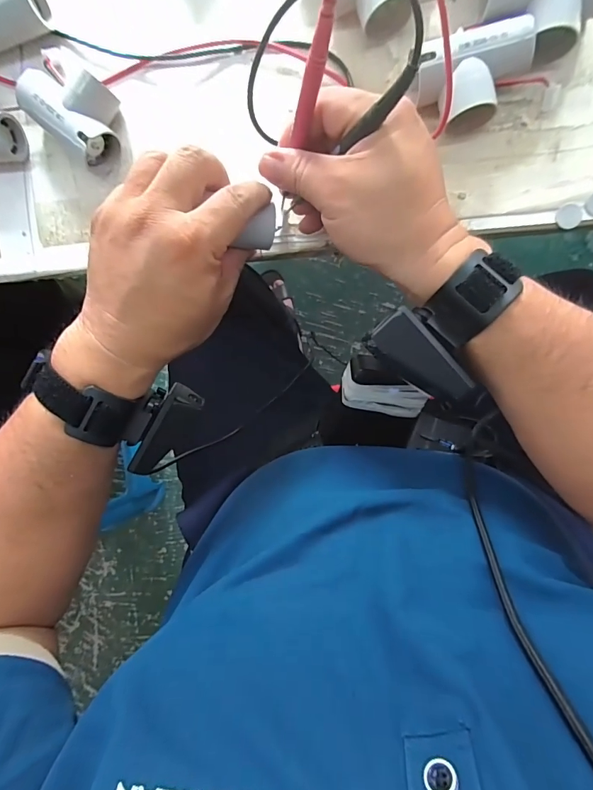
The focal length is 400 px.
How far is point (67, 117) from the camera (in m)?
0.290
